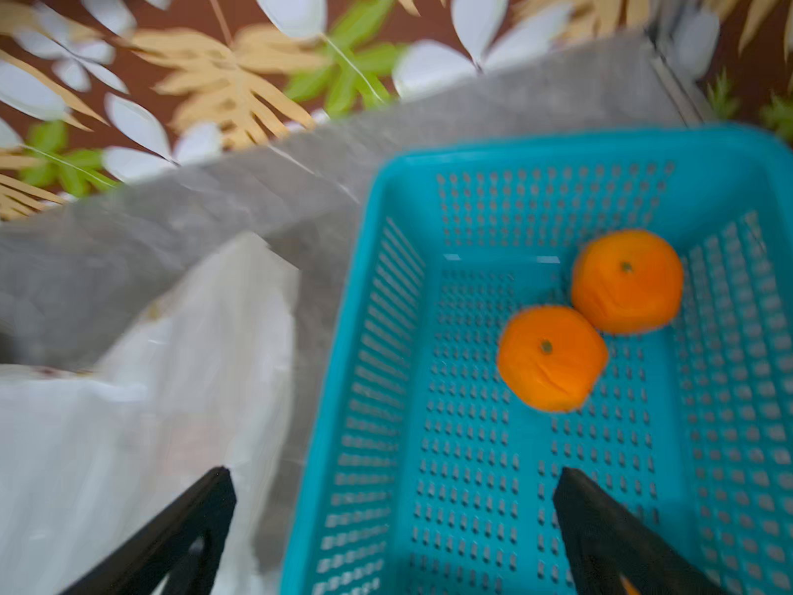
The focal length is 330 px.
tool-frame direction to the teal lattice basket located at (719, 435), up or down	down
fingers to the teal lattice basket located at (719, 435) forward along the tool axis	8.8 centimeters
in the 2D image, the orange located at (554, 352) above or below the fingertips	above
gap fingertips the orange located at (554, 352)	17.9 centimeters
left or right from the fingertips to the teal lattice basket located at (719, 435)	right
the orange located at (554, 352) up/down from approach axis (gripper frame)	4.9 centimeters down
